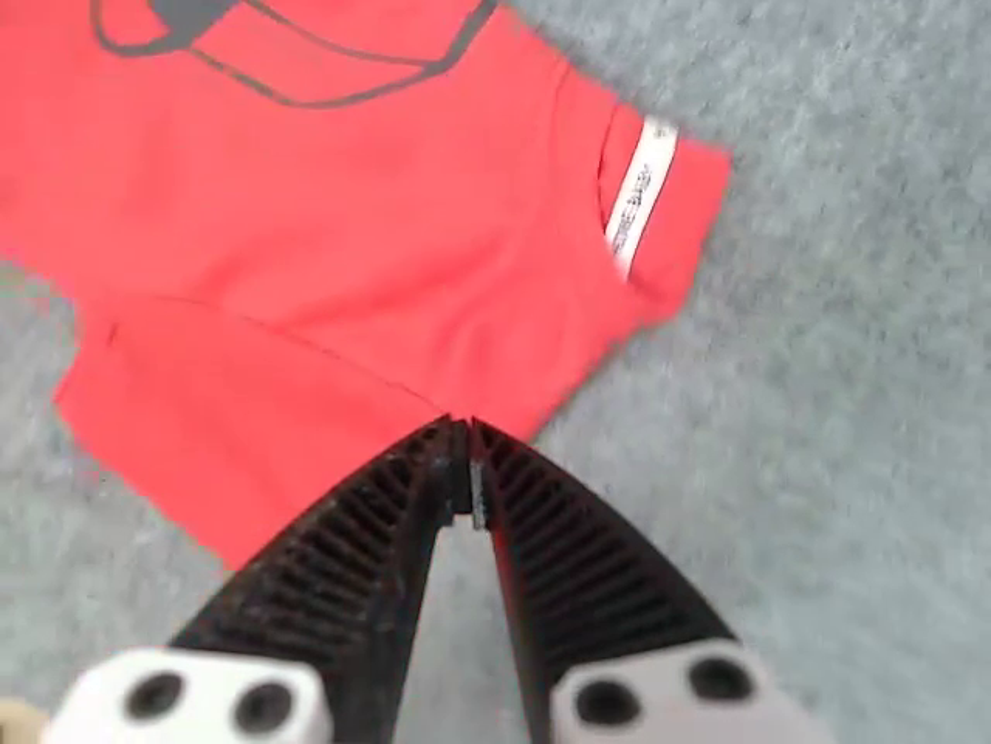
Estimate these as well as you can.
<question>Measure longest side of the white label strip at (x=638, y=189).
Options: 4.6cm | 7.4cm</question>
<answer>4.6cm</answer>
<question>What distance is the white label strip at (x=638, y=189) from the camera at?
Options: 23.1cm | 47.3cm | 11.3cm</question>
<answer>23.1cm</answer>
